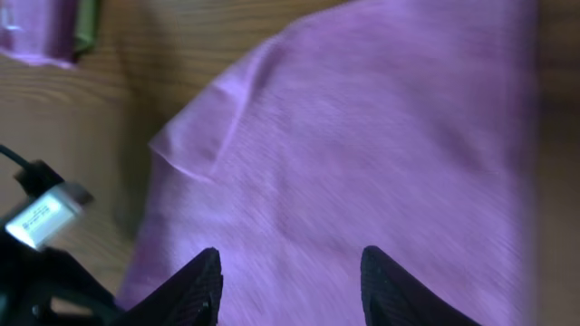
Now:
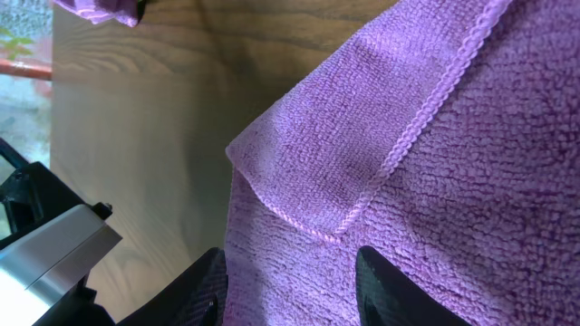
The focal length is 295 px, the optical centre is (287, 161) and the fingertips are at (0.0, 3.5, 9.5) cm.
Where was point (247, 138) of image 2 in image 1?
[162, 135]
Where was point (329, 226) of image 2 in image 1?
[207, 172]
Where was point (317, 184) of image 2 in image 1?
[200, 152]
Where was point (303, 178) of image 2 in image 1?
[193, 150]
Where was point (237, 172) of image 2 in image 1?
[157, 154]
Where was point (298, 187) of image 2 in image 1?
[191, 155]
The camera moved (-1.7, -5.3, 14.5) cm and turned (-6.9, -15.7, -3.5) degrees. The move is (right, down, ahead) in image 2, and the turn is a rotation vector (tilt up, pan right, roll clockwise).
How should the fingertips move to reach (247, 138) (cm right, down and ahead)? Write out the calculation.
Same point in image 1: (162, 135)
Lens distortion: small
Without the rotation = (162, 135) rotated by (6.9, 15.7, 3.5) degrees = (251, 97)
Shift in y = 97 − 138 = -41 px
Pixels from centre = 97 − 161 = -64 px
Depth = (focal length × move down − pixels from centre × move ahead) ÷ shift = (295 × (-5.3) − (-64) × 14.5) ÷ (-41) = (-1563.5 − (-928)) ÷ (-41) = -635.5 ÷ (-41) = 15.5 cm
Right of the camera = (x − centre x) × depth ÷ focal length = (247 − 287) × 15.5 ÷ 295 = -2.1 cm
Down from the camera = (y − centre y) × depth ÷ focal length = (138 − 161) × 15.5 ÷ 295 = -1.2 cm
Offset = (right, down, depth) − fingertips = (-2.1, -1.2, 15.5) − (0.0, 3.5, 9.5) = (-2.1, -4.7, 6.0) cm
Between the fingers? no
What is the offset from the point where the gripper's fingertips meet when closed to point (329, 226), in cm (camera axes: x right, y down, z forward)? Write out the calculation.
Same point in image 1: (207, 172)
Lens distortion: small
Without the rotation = (207, 172) rotated by (6.9, 15.7, 3.5) degrees = (290, 134)
Shift in y = 134 − 226 = -92 px
Pixels from centre = 134 − 161 = -27 px
Depth = (focal length × move down − pixels from centre × move ahead) ÷ shift = (295 × (-5.3) − (-27) × 14.5) ÷ (-92) = (-1563.5 − (-391.5)) ÷ (-92) = -1172 ÷ (-92) = 12.7 cm
Right of the camera = (x − centre x) × depth ÷ focal length = (329 − 287) × 12.7 ÷ 295 = 1.8 cm
Down from the camera = (y − centre y) × depth ÷ focal length = (226 − 161) × 12.7 ÷ 295 = 2.8 cm
Offset = (right, down, depth) − fingertips = (1.8, 2.8, 12.7) − (0.0, 3.5, 9.5) = (1.8, -0.7, 3.2) cm
Between the fingers? no
